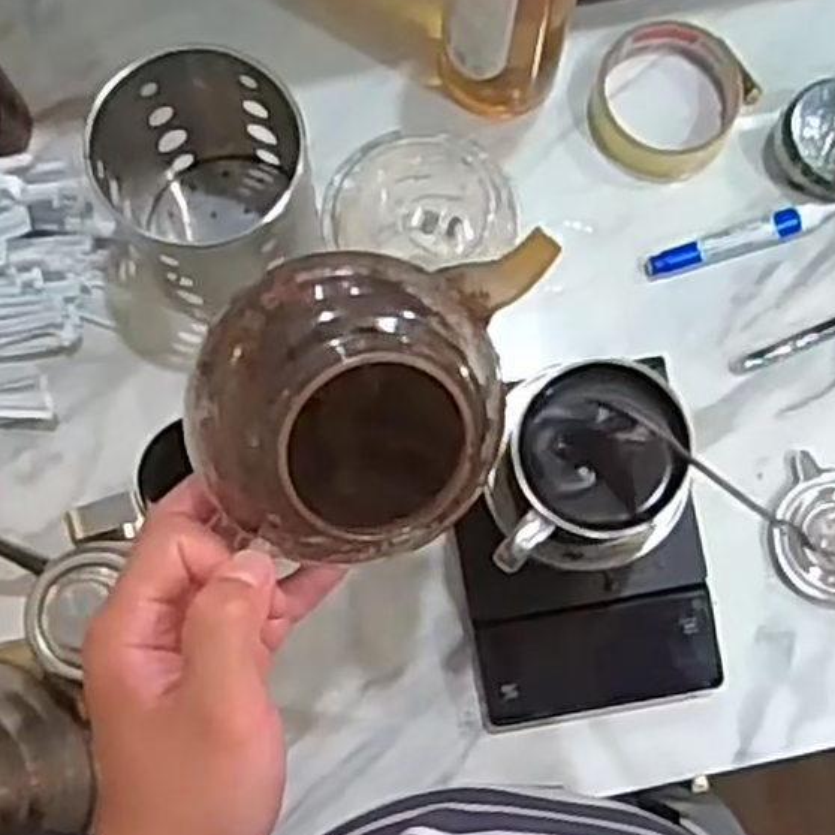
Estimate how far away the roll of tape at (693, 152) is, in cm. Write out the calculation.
Opposite edges: (588, 96), (748, 96)
Real size ≈ 9.3 cm
Size in pixels = 748 - 588 = 160 px
Focal length ≈ 1080 px
Depth = focal length · real size / size in pixels = 1080 · 9.3 / 160 = 62.8 cm
